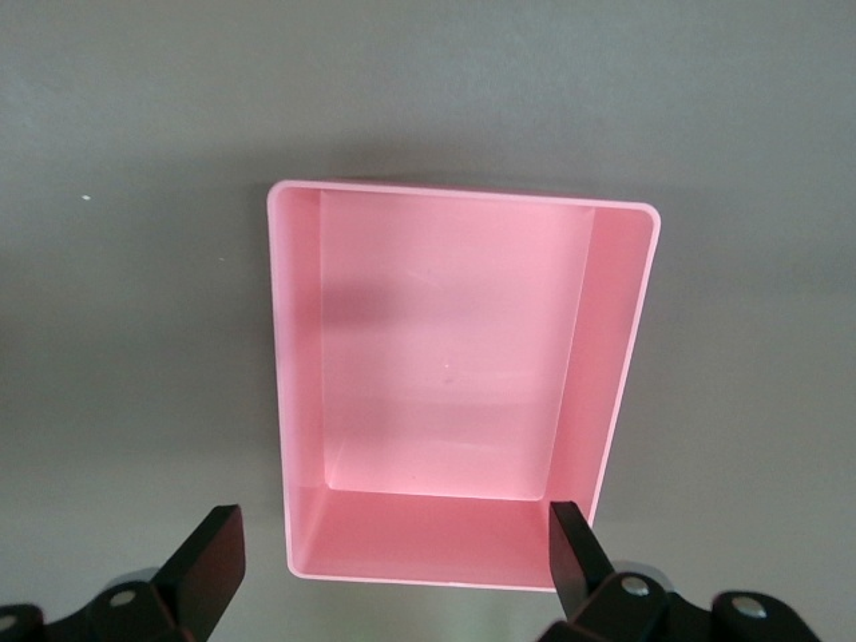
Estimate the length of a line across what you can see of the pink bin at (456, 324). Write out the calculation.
Real size ≈ 24.1 cm
Opposite edges: (278, 377), (620, 397)
Size in pixels = √((620 - 278)² + (397 - 377)²) = 343 px
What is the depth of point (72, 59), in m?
0.373
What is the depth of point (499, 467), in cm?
50.0
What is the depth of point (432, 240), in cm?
41.8
